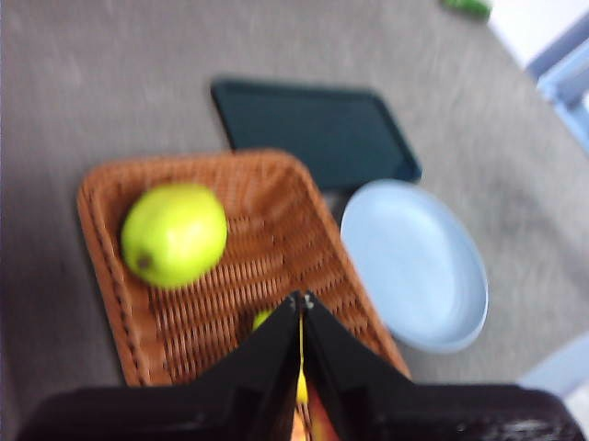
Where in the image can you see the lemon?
[262, 318]

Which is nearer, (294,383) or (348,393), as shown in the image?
(348,393)

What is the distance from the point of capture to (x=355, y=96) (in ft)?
1.954

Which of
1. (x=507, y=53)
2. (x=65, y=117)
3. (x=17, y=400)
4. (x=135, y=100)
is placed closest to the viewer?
(x=17, y=400)

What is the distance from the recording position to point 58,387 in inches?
11.12

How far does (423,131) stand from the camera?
64.2 centimetres

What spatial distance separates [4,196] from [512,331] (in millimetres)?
553

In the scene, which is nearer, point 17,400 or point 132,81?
point 17,400

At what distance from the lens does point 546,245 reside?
65.1 cm

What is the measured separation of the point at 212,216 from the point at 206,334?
9.6cm

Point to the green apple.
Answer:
(173, 234)

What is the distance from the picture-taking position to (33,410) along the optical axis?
0.270 metres

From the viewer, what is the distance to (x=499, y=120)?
2.555 feet

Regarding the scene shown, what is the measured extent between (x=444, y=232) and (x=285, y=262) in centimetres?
24.0

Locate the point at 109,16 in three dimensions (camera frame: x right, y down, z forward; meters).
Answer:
(-0.212, -0.226, 0.462)

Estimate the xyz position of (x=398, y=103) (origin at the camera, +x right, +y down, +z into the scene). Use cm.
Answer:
(15.1, -18.3, 64.9)

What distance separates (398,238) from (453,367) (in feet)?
0.503

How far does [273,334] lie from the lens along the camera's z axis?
10.0 centimetres

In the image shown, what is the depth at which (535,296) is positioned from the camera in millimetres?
577

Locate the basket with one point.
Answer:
(277, 239)
